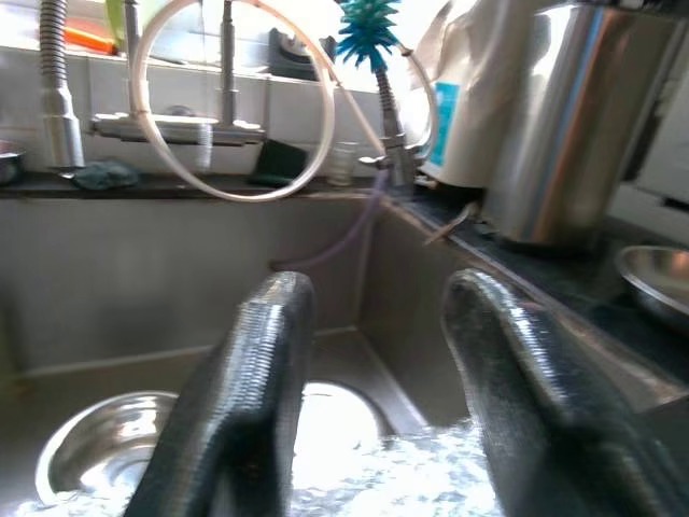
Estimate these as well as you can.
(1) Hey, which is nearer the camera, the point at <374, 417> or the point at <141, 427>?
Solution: The point at <141, 427>
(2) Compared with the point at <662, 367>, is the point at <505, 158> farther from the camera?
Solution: Yes
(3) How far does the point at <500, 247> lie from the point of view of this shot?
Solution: 47.7 cm
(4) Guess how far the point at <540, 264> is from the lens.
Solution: 45.0 cm
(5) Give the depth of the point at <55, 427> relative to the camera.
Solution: 46.3 cm
